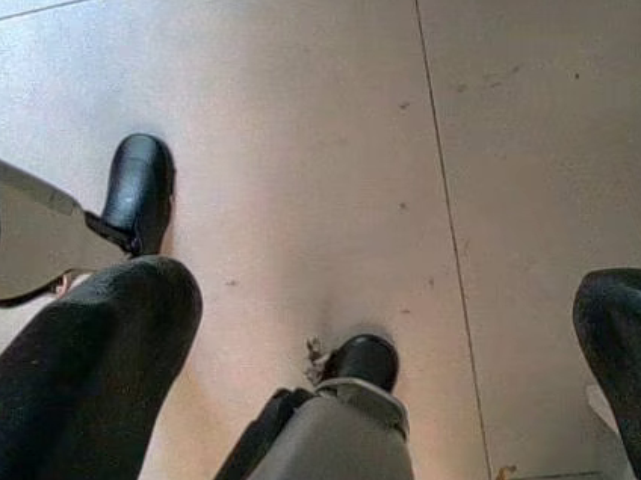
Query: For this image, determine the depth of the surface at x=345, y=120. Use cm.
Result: 61.6 cm
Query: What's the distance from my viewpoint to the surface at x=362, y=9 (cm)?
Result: 61.1 cm
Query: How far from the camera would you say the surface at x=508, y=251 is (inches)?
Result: 23.4 in
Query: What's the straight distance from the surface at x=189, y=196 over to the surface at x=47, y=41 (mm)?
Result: 240 mm
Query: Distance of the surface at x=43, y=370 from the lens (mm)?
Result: 66 mm
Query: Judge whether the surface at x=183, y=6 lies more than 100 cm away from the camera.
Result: No
